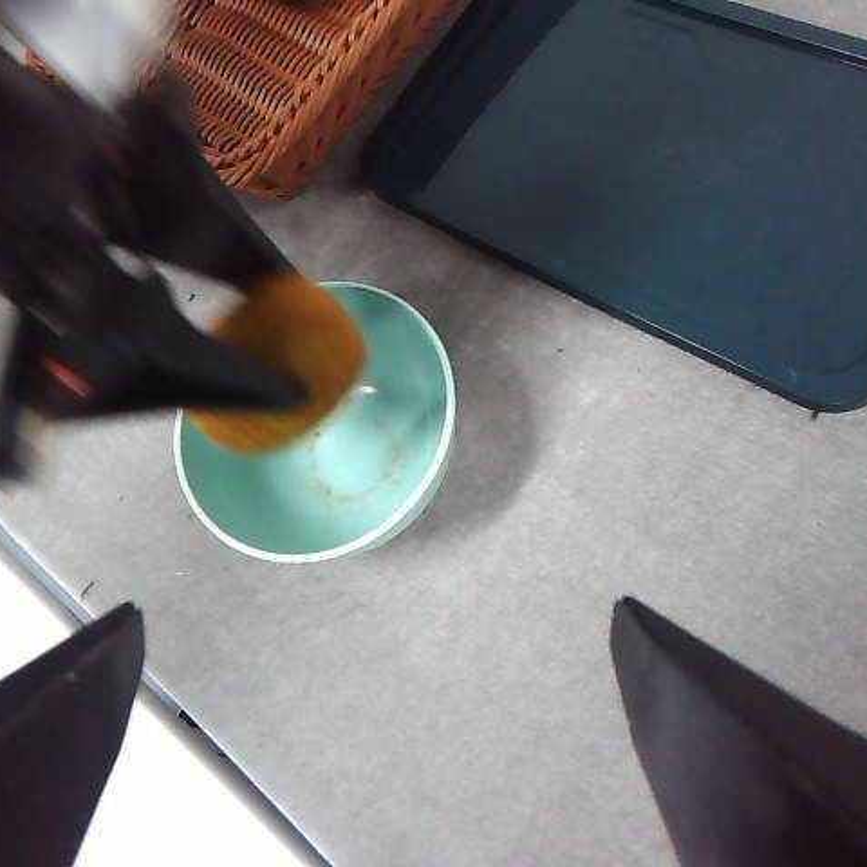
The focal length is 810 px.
Does the ray from the fingers go within 4 centimeters of the bowl at 382,490? (yes/no) Answer: No
Which way must you shift to be aligned with the golden fruit at 277,362: left or right? Answer: Left
Along the approach direction, how far is the bowl at 382,490 past the fingertips? Answer: 22.4 centimeters
Along the gripper's pointing direction, how far is the fingertip plane from the golden fruit at 277,362? Answer: 14.9 centimeters
